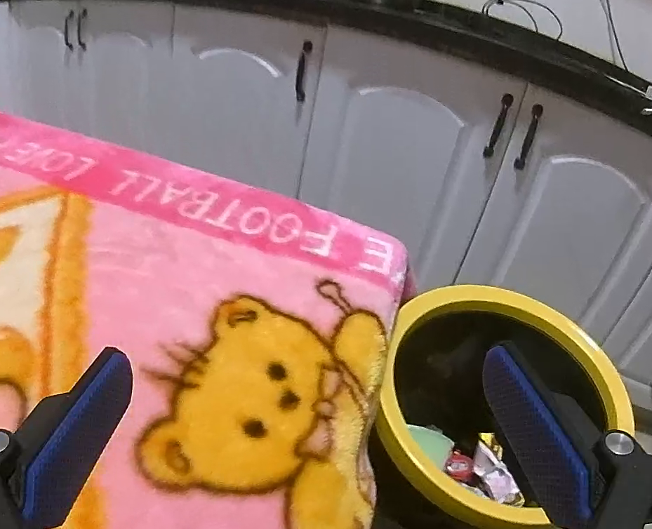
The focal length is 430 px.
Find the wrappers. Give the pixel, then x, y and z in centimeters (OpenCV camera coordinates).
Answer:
(478, 464), at (19.8, 25.9, 49.2)

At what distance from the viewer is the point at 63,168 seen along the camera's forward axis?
1.337 feet

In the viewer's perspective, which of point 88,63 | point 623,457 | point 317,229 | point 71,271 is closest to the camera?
point 623,457

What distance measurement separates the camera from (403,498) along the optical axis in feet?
0.94

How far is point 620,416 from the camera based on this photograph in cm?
32.9

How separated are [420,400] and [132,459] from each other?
417 mm

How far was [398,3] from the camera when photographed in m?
0.94

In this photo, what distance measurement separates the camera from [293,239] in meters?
0.38

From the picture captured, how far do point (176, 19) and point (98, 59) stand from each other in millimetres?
330

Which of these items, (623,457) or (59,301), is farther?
(59,301)

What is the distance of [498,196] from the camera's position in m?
0.78

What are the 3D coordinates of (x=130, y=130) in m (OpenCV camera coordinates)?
(-0.544, -0.372, 1.080)

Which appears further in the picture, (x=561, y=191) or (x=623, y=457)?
(x=561, y=191)

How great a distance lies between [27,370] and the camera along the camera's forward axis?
8.50 inches

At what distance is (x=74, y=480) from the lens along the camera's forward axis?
0.07 m

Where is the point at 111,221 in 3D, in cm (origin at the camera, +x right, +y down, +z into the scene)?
(-19.1, -3.7, 35.3)

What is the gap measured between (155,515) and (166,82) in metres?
1.01

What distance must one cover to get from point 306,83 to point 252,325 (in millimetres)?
662

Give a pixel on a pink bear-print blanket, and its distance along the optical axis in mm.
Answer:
(177, 239), 351 mm
